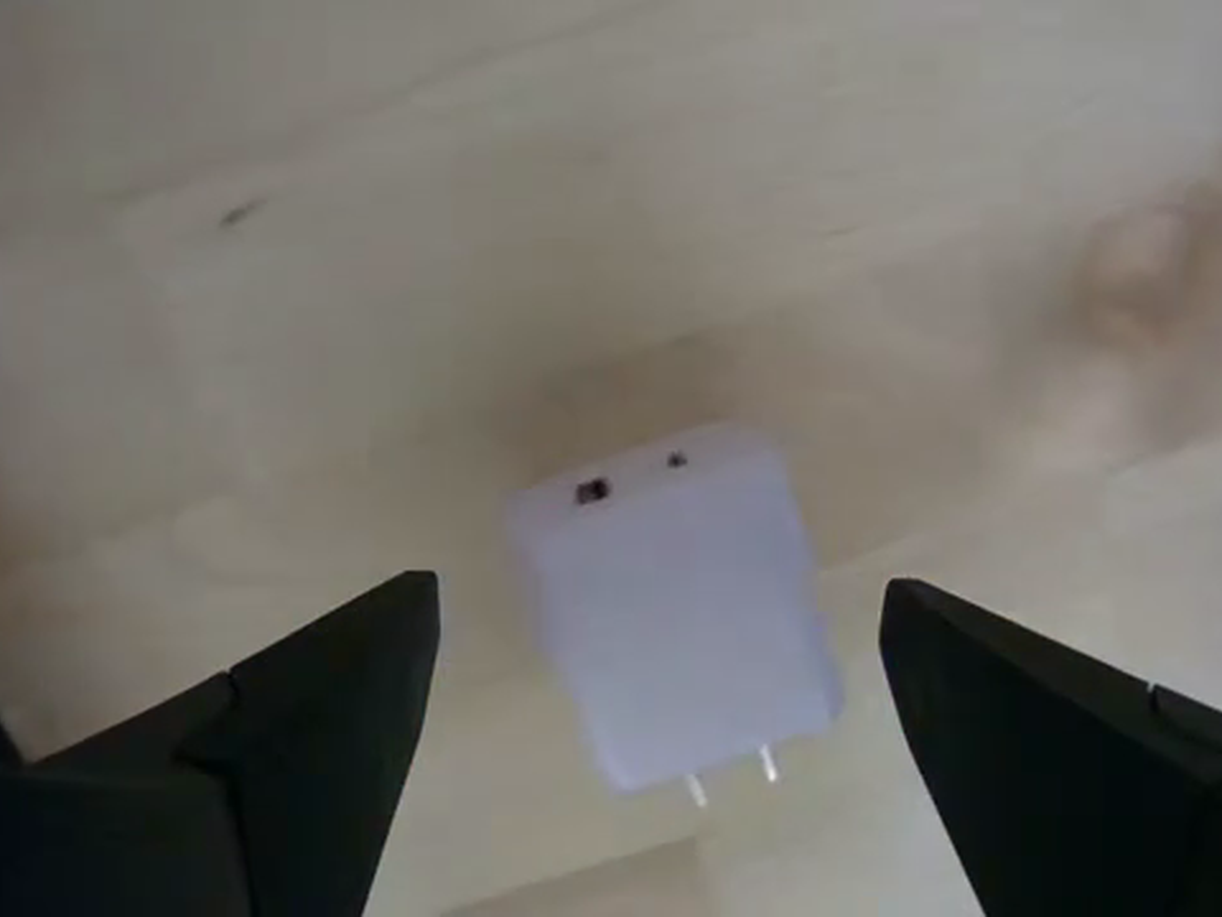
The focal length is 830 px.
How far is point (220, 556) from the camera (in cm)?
13.9
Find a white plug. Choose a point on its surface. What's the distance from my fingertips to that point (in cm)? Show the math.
Where the fingertips would meet: at (656, 610), depth ≈ 11.0 cm
White plug: at (681, 604), depth ≈ 11.9 cm
Forward = object depth − fingertip depth = 11.9 − 11.0 = 0.9 cm
Right of the fingertips ≈ 0.4 cm
Down from the fingertips ≈ 0.1 cm
Straight-line distance = √(forward² + right² + down²) = √(0.9² + 0.4² + 0.1²) = 1.0 cm
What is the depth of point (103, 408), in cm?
13.0
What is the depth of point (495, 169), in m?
0.123
